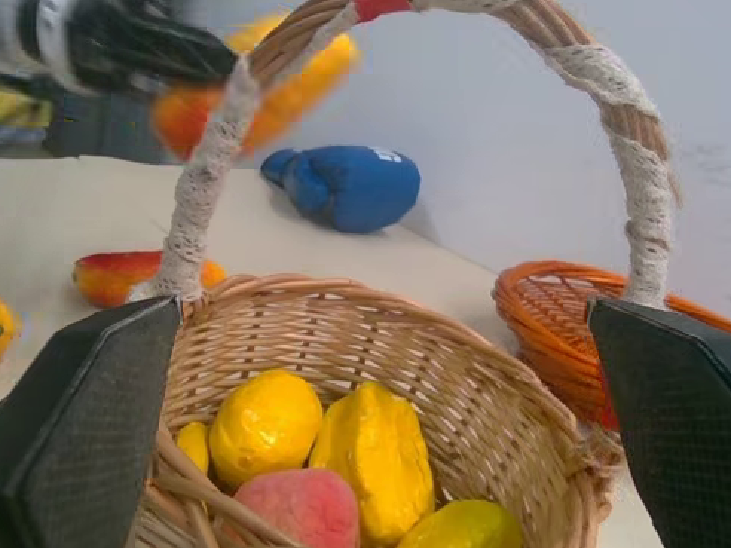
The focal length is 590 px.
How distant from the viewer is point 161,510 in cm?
17.6

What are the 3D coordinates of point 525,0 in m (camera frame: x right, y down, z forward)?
(0.049, -0.084, 0.184)

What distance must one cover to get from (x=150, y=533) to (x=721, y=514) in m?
0.174

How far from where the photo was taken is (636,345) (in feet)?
0.289

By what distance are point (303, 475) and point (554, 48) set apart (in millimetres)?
183

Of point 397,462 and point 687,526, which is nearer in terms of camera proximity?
point 687,526

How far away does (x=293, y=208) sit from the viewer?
79.3 centimetres

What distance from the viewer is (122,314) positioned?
3.19 inches

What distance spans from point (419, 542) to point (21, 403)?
231mm

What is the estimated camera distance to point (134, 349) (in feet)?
0.259

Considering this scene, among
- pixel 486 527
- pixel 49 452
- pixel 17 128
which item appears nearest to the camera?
pixel 49 452

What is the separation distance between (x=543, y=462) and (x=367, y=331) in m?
0.117

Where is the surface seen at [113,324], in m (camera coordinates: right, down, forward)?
(-0.033, 0.007, 0.075)

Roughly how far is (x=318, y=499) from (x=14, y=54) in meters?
0.284

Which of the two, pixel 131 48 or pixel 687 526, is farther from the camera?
pixel 131 48

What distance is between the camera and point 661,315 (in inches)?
3.47

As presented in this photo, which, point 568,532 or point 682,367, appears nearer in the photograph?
point 682,367

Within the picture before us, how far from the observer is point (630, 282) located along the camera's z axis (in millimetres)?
205

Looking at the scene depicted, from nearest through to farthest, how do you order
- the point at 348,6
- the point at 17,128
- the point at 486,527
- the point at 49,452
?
the point at 49,452 → the point at 348,6 → the point at 486,527 → the point at 17,128

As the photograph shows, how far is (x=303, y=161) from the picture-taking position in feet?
2.464

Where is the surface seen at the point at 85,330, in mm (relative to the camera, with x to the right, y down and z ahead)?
(-35, 7, 72)

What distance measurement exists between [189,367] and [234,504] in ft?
0.405

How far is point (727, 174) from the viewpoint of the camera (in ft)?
2.044
